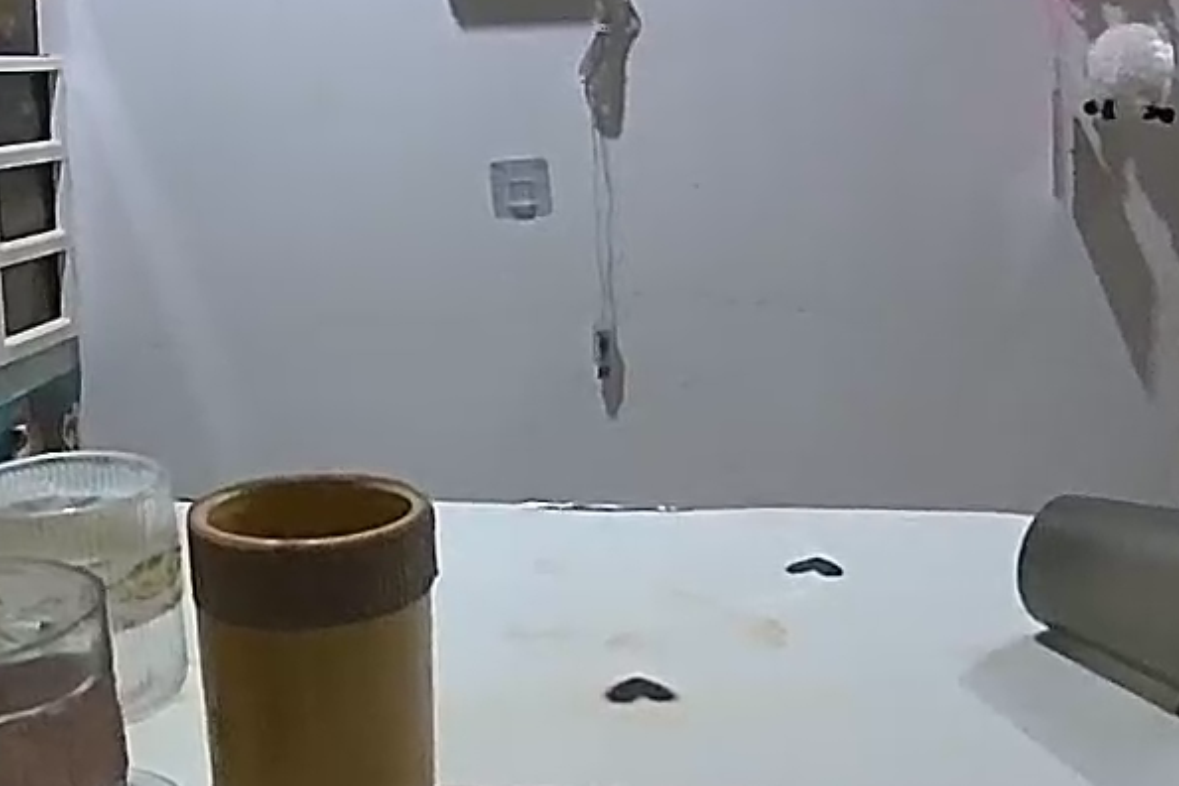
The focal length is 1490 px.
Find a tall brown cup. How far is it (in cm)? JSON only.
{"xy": [314, 725], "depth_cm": 41.8}
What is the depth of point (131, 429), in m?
1.529
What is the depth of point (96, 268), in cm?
148.7
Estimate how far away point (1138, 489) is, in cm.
128.8
